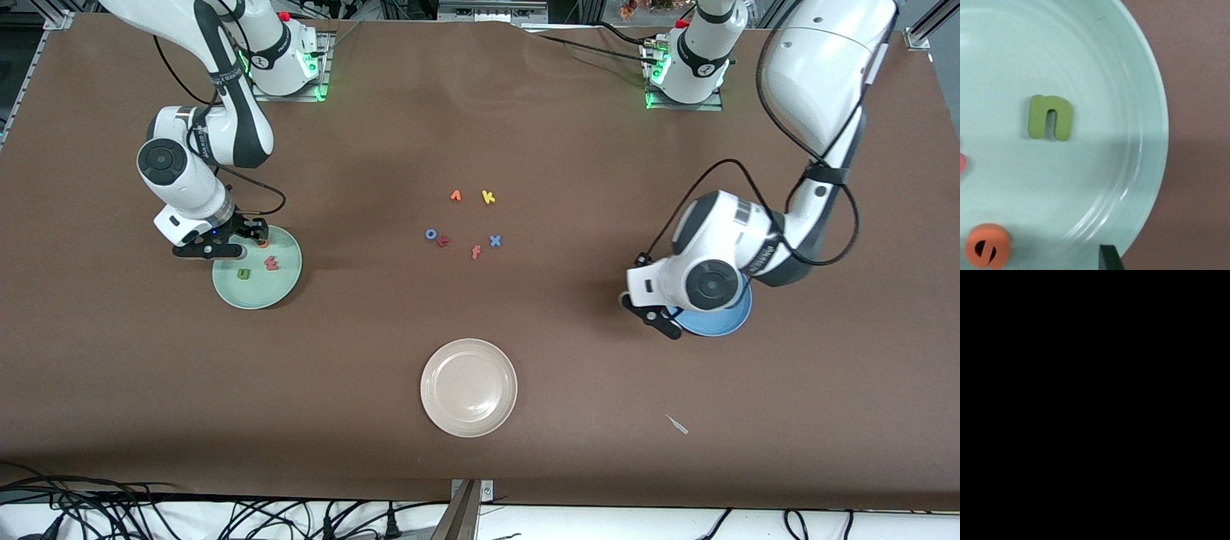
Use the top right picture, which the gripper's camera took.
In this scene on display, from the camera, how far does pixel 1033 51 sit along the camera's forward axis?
0.181m

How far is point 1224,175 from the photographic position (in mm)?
227

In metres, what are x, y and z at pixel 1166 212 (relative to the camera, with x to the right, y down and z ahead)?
(0.044, 0.048, 0.221)

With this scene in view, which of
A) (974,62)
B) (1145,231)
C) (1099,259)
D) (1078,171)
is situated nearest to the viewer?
(1099,259)

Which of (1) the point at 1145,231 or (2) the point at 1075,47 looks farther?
(1) the point at 1145,231

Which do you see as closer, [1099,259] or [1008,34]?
[1099,259]

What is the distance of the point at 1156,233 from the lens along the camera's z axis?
8.71 inches

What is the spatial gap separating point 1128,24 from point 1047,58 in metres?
0.046

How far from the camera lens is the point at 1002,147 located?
0.608 ft

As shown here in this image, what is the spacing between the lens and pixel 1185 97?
212 mm

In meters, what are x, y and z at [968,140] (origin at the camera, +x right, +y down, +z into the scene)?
(-0.069, 0.003, 0.180)

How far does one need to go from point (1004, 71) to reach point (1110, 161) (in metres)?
0.077

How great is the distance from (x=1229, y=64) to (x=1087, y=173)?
0.352ft

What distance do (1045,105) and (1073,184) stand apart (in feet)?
0.160

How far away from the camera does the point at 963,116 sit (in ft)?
0.581

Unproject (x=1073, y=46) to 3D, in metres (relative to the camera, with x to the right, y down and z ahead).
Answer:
(-0.012, -0.047, 0.183)

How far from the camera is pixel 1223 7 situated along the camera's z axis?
210 mm

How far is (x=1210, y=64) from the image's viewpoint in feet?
0.699

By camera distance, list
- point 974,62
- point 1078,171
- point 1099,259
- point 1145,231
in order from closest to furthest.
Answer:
1. point 1099,259
2. point 974,62
3. point 1078,171
4. point 1145,231

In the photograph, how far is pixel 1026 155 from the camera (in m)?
0.189

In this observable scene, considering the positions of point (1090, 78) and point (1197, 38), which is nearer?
point (1090, 78)

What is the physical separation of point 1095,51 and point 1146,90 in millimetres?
34

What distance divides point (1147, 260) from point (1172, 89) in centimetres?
10.9
